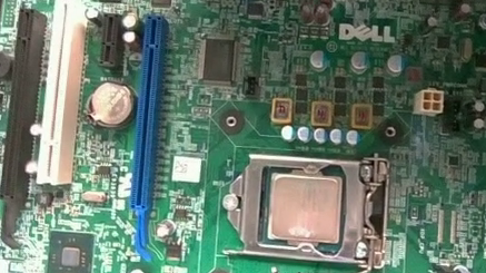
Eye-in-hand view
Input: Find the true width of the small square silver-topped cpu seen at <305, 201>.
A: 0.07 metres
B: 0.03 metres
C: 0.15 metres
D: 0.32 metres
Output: B: 0.03 metres
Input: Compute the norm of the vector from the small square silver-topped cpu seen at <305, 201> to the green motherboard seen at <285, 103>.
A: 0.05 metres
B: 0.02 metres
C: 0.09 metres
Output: A: 0.05 metres
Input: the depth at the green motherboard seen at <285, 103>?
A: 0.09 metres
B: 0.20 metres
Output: B: 0.20 metres
